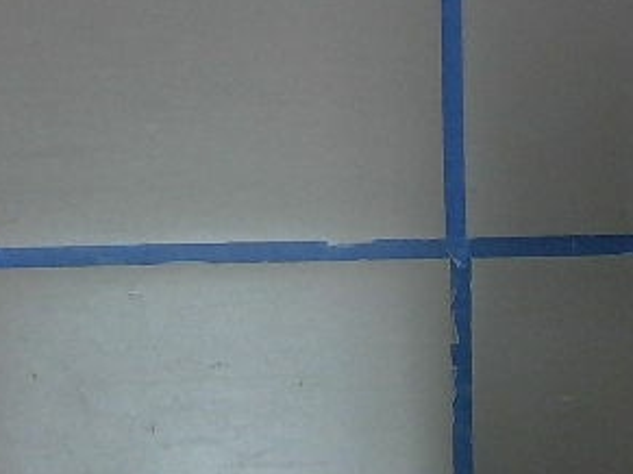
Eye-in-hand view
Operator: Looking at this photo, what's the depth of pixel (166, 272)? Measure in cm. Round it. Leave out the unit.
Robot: 49
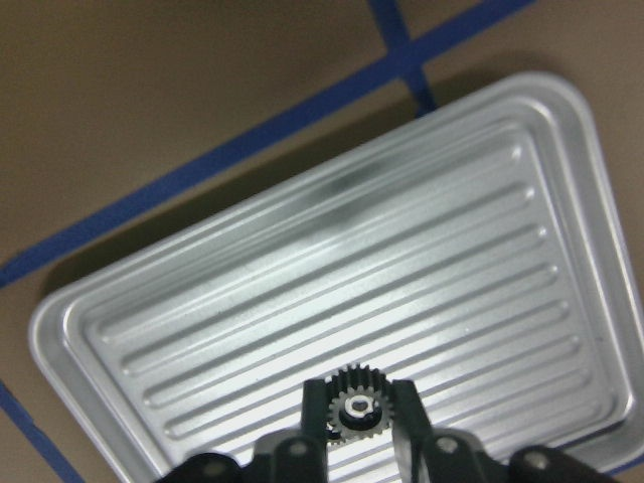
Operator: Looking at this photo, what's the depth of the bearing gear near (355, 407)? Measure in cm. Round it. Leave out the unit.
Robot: 14
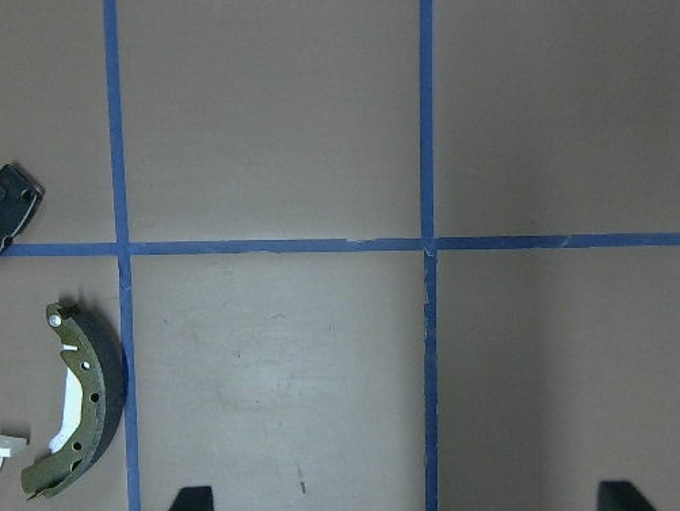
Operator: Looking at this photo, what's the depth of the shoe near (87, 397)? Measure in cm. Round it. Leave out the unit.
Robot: 48
